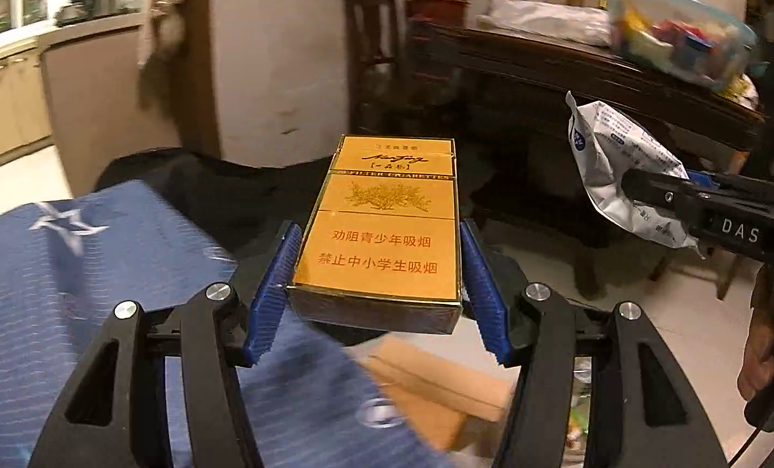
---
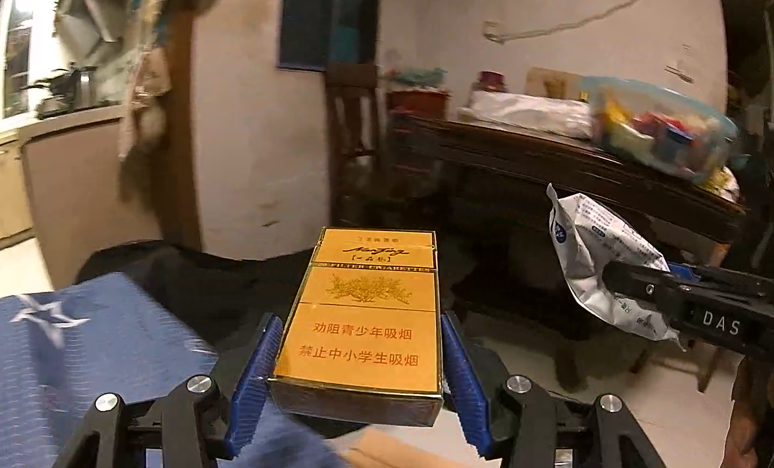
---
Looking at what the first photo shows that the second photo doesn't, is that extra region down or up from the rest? down
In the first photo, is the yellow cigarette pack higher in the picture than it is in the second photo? yes
